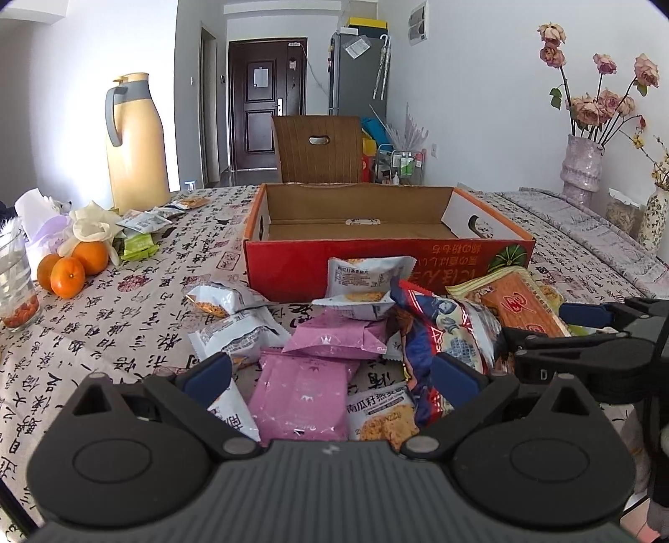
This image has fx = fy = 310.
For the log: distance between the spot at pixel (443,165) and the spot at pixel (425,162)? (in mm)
294
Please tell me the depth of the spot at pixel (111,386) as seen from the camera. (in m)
0.07
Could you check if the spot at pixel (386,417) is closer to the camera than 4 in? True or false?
false
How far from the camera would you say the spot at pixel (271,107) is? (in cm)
421
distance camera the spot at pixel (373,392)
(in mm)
210
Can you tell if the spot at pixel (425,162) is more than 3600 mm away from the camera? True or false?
false
